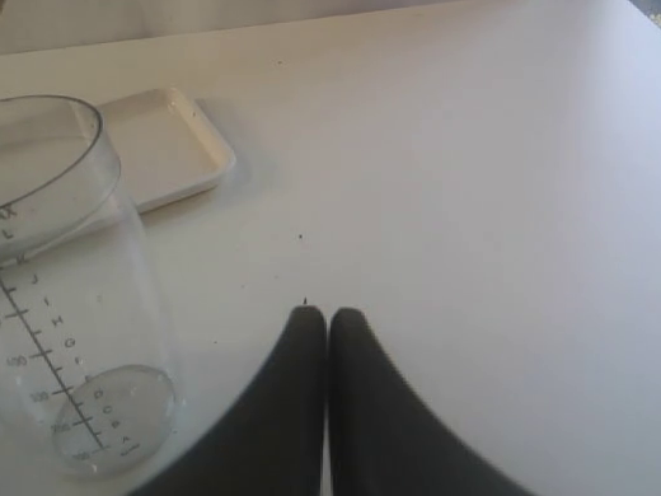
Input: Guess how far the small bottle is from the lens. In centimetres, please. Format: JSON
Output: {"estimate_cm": null}
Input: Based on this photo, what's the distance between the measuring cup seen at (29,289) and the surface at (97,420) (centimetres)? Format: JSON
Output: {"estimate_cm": 7.9}
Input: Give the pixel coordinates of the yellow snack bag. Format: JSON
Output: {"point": null}
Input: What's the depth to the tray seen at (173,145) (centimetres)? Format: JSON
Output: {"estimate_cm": 51.7}
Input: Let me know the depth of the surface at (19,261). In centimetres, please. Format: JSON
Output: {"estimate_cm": 19.9}
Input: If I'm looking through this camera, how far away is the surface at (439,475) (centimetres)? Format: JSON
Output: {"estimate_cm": 6.9}
